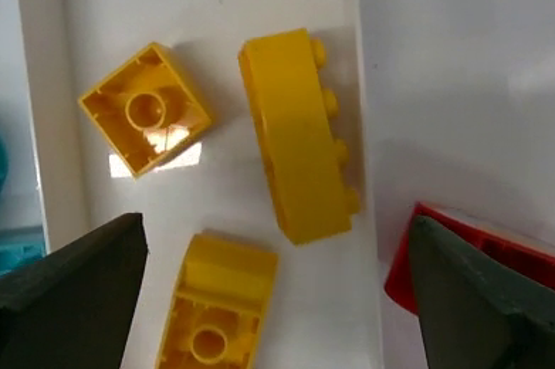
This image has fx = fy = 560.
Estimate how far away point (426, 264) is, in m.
0.129
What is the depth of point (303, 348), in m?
0.208
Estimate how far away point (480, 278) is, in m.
0.098
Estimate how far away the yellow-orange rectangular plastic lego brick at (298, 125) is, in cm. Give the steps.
Real size: about 6.3 cm
Edges: (276, 35), (325, 236)
Size in pixels = sqrt((325 - 276)^2 + (236 - 35)^2) = 207 px
Distance from the camera = focal length * real size / size in pixels = 560 * 6.3 / 207 = 17.0 cm
